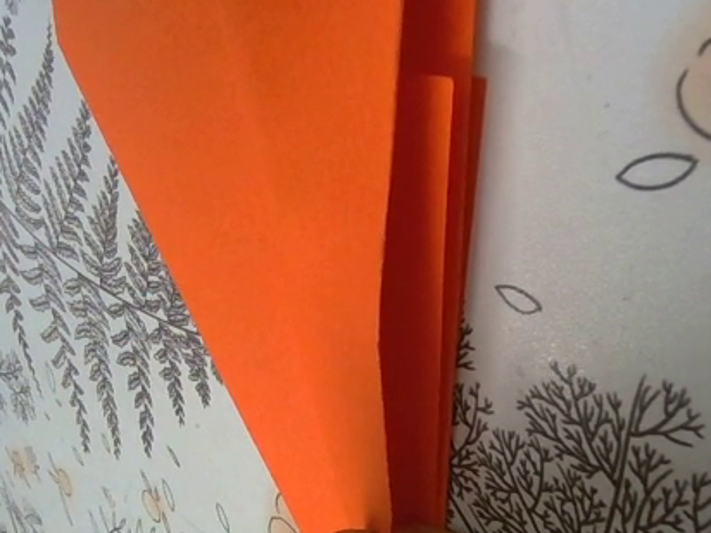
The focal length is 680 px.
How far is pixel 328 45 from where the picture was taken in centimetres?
8.2

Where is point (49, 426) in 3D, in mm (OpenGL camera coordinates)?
(-88, -46, -196)

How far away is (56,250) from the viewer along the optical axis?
0.542 feet

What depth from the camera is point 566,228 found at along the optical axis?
0.067 metres

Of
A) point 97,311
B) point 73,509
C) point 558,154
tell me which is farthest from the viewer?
point 73,509

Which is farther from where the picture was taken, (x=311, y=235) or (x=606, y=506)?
(x=311, y=235)

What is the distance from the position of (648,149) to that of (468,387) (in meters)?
0.034

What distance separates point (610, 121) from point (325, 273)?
0.041m

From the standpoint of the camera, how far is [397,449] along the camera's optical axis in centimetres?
8.5

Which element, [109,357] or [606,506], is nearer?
[606,506]

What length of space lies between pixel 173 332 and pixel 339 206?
59mm

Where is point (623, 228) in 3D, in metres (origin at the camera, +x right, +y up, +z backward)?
(0.025, 0.004, -0.063)

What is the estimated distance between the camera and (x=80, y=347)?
0.545 feet

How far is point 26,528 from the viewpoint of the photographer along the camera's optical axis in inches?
9.25

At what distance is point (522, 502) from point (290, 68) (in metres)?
0.060

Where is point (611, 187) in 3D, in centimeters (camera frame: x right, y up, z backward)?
(2.4, 0.7, -6.3)

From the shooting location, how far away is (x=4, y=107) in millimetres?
172

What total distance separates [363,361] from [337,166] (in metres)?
0.025

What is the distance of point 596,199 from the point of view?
0.211ft

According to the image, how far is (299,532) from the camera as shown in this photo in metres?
0.111

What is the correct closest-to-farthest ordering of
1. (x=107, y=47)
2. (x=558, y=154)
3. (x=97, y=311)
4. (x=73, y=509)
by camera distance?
(x=558, y=154) < (x=107, y=47) < (x=97, y=311) < (x=73, y=509)

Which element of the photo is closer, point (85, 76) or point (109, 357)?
point (85, 76)

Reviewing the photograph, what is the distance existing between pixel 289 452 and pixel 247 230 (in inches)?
1.39
